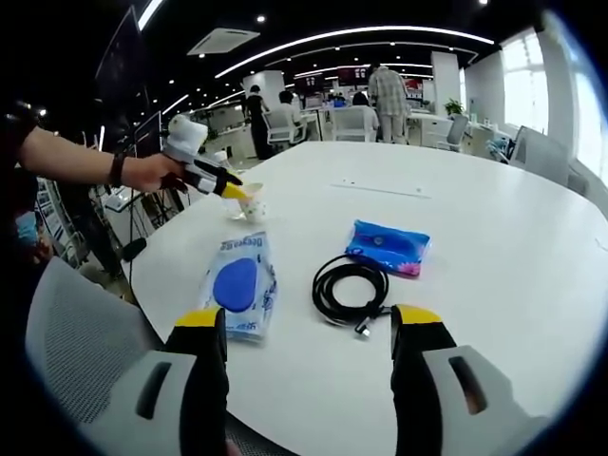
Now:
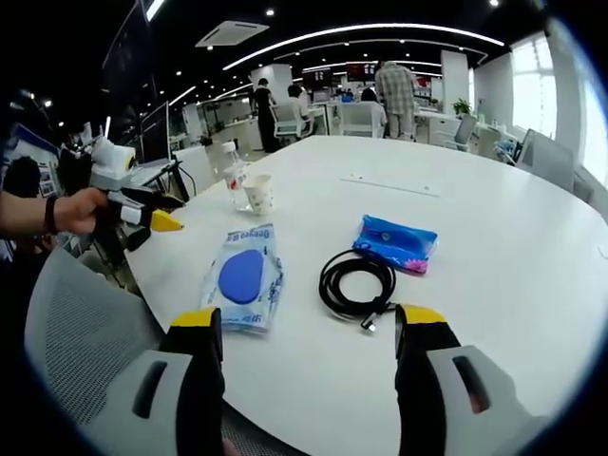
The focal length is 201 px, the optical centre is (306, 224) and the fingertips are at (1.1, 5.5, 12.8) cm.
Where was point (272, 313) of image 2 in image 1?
[266, 320]
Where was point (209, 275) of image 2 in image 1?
[204, 283]
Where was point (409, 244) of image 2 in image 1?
[402, 247]
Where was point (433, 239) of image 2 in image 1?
[426, 242]
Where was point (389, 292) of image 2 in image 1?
[382, 296]
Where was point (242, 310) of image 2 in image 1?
[237, 318]
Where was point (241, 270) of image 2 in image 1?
[235, 278]
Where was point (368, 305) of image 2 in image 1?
[361, 310]
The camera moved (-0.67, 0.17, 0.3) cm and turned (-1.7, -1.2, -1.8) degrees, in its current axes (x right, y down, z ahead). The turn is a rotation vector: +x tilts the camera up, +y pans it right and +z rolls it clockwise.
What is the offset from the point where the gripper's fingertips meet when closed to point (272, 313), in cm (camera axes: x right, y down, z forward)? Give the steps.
In image 1: (266, 320)
Lens distortion: small
With the camera's turn undone = (266, 320) rotated by (1.7, 1.2, 1.8) degrees = (268, 311)
Disparity in x = 268 − 272 = -4 px, too small to triangulate
Estimated depth ≈ 24.6 cm
Right of the camera ≈ -4.6 cm
Down from the camera ≈ 11.8 cm
From the fingertips = (right, down, depth) − fingertips = (-4.6, 11.8, 24.6) − (1.1, 5.5, 12.8) = (-5.7, 6.3, 11.8) cm
If I closed now, would that point be between the fingertips? no
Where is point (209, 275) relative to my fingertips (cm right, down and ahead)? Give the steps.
In image 1: (204, 283)
Lens distortion: too large to triangulate
Estimated depth ≈ 30.5 cm
Right of the camera ≈ -16.5 cm
Down from the camera ≈ 8.5 cm
From the fingertips = (right, down, depth) − fingertips = (-16.5, 8.5, 30.5) − (1.1, 5.5, 12.8) = (-17.6, 3.0, 17.7) cm
If I closed now, would that point be between the fingertips? no
